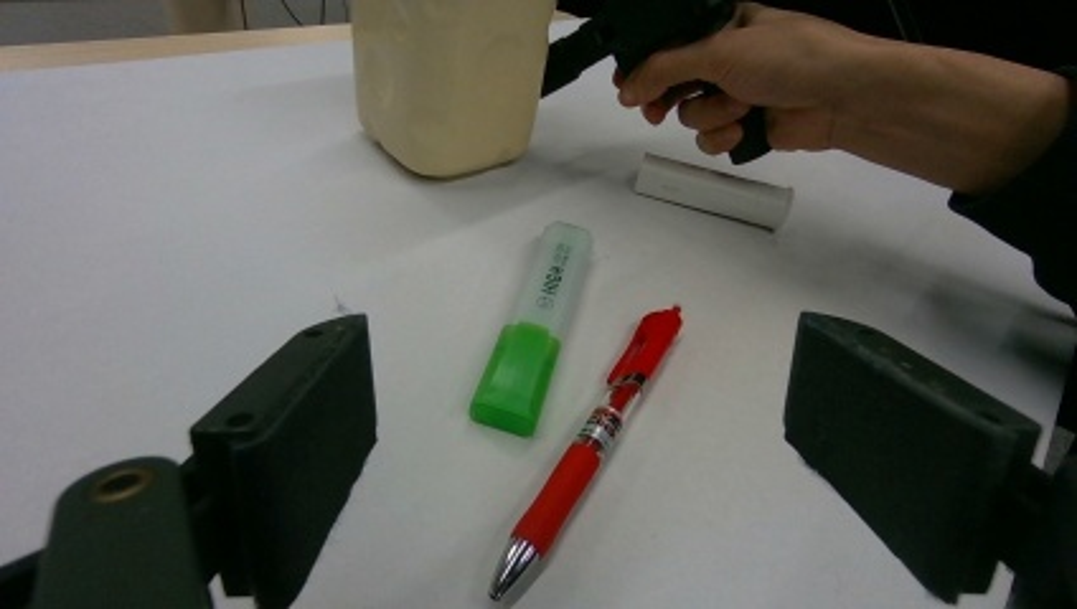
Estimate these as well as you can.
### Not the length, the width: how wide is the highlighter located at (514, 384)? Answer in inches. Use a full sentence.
Edge to edge, the highlighter located at (514, 384) spans 0.8 in.

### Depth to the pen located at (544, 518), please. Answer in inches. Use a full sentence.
The distance between the lens and the pen located at (544, 518) is 6.4 in.

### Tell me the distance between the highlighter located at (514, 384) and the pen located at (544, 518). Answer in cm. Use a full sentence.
The distance of the highlighter located at (514, 384) from the pen located at (544, 518) is about 4.9 cm.

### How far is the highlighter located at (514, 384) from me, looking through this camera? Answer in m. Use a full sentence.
The distance between the lens and the highlighter located at (514, 384) is 0.194 m.

